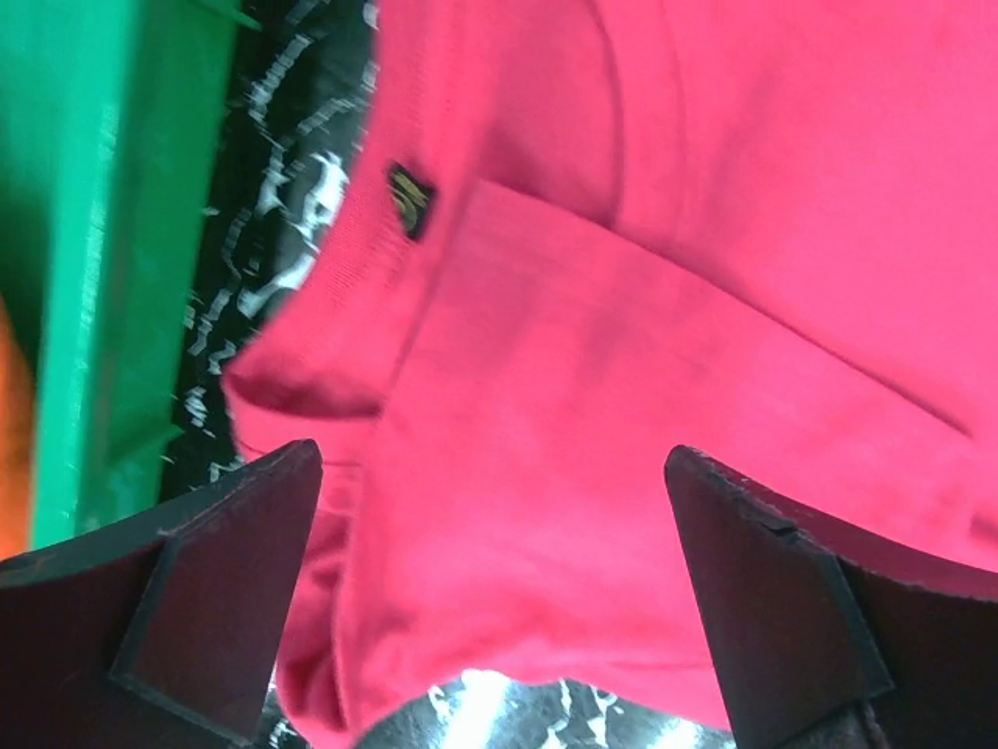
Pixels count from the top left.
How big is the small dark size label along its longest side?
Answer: Roughly 1.7 cm.
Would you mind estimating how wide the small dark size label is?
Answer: Roughly 1.1 cm.
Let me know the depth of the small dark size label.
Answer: Roughly 17.1 cm.
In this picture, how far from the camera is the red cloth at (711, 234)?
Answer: Roughly 17.1 cm.
